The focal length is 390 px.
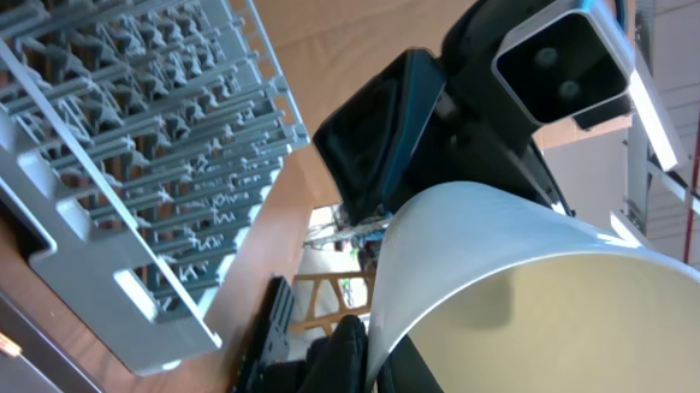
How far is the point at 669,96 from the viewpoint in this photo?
9.813ft

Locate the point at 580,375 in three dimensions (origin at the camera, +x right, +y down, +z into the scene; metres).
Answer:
(0.063, 0.049, 0.104)

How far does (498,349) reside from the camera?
0.389 ft

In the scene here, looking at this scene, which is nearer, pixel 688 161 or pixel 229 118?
pixel 229 118

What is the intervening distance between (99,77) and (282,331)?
44.8 centimetres

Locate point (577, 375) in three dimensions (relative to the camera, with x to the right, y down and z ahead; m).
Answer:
(0.063, 0.049, 0.104)

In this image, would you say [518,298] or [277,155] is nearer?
[518,298]

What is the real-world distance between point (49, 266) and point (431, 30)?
2.385ft

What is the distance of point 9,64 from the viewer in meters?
0.245

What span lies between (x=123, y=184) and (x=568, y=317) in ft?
1.410

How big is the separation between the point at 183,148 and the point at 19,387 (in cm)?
30.0

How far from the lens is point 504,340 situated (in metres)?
0.120

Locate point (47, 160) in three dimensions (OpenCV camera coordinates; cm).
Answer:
(-21.8, -2.6, 28.7)

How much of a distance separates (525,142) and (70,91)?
33.5cm

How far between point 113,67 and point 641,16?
3522 mm

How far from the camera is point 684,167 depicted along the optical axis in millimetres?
3187

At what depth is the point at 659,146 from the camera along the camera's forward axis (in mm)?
2958

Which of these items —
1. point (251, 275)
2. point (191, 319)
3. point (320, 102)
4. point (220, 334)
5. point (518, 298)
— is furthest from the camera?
point (320, 102)

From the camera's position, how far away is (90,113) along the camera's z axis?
15.67 inches

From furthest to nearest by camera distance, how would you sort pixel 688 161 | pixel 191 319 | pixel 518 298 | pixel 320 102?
1. pixel 688 161
2. pixel 320 102
3. pixel 191 319
4. pixel 518 298

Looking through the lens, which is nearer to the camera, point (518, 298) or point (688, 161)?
point (518, 298)

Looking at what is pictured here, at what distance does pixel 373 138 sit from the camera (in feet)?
0.496

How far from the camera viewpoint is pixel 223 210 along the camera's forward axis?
1.756 ft
